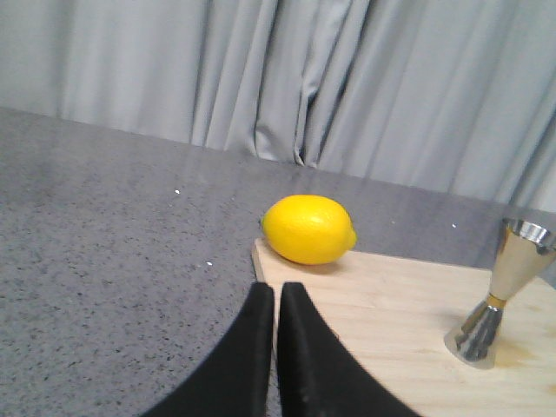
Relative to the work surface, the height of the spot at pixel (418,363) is 0.7 inches.
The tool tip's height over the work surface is 6.0 inches.
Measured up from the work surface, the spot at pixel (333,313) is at 0.7 inches.
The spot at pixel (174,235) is 0.0 inches above the work surface.
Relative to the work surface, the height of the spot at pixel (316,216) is 3.0 inches.
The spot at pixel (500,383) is 0.7 inches above the work surface.
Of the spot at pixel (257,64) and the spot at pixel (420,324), the spot at pixel (257,64) is higher.
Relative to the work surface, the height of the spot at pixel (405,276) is 0.7 inches.
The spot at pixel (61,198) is 0.0 inches above the work surface.
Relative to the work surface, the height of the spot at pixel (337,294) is 0.8 inches.
